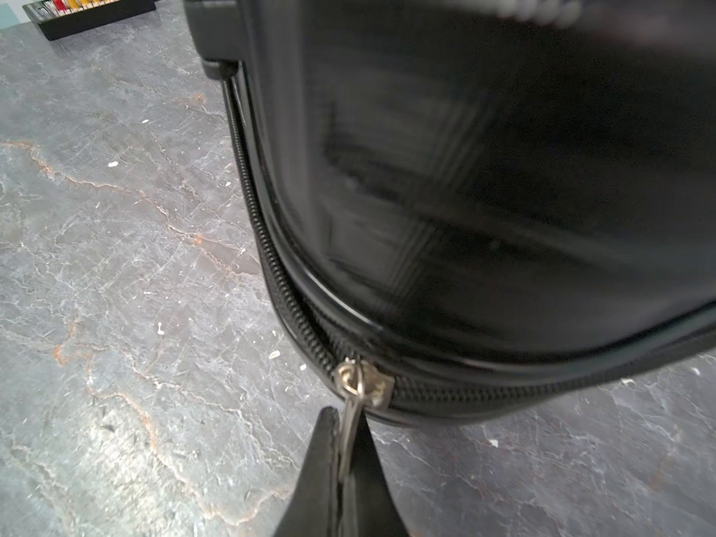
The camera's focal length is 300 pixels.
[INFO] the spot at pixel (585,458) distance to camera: 17 cm
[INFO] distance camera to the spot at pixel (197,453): 16 cm
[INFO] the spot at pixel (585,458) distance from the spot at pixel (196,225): 29 cm
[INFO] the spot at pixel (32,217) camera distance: 22 cm
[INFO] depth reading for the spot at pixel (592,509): 16 cm
